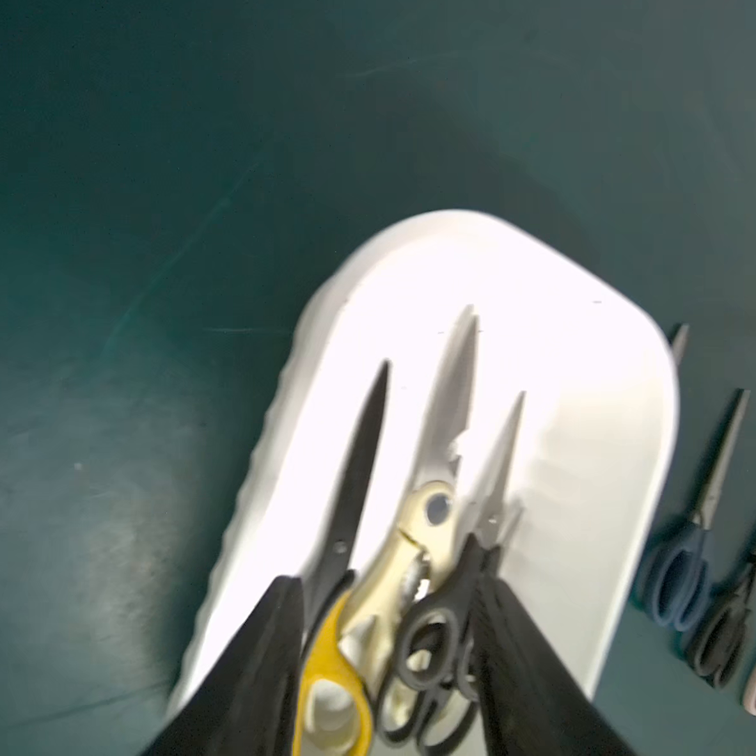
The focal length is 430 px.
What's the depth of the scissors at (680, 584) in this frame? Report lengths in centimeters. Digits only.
29.2
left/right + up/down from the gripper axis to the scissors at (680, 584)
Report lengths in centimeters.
19.7 to the right, 17.0 down
